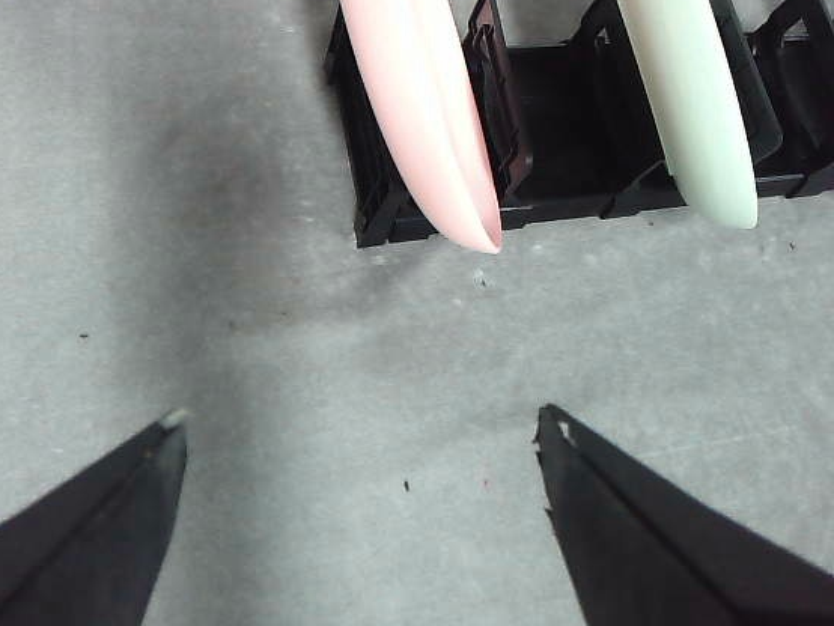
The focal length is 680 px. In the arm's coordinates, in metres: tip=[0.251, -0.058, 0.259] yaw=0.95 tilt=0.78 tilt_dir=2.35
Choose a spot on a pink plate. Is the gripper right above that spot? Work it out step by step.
Pink plate: pixel (398, 12)
Spot straight below the gripper: (287, 512)
Error right in the picture ≈ 0.023 m
Error up in the picture ≈ 0.158 m
Picture right, in the arm's axes = (cos(yaw), sin(yaw)) = (cos(0.95), sin(0.95)) = (0.582, 0.813)
Picture up, in the arm's axes = (-sin(yaw), cos(yaw)) = (-0.813, 0.582)
Move = error right × picture right + error up × picture up = 0.023 × (0.582, 0.813) + 0.158 × (-0.813, 0.582) = (-0.115, 0.111) m
Target = tip + move = (0.251, -0.058) + (-0.115, 0.111) = (0.136, 0.053) m
Distance to move = √((-0.115)² + 0.111²) = 0.160 m
Lined up (within 0.02 m)? 0.160 ≥ 0.02, so no
